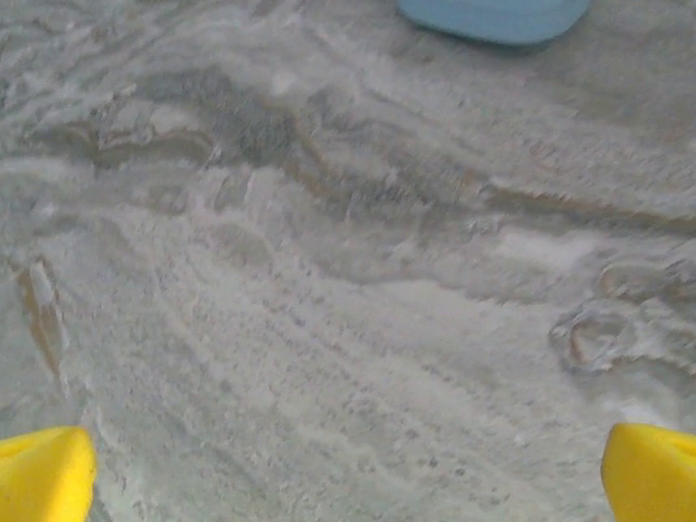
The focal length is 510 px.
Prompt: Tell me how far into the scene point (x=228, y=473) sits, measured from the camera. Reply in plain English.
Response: Its depth is about 0.157m.

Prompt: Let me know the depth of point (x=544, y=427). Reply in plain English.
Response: It's 0.158m away.

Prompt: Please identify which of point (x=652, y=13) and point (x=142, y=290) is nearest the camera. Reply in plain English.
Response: Point (x=142, y=290).

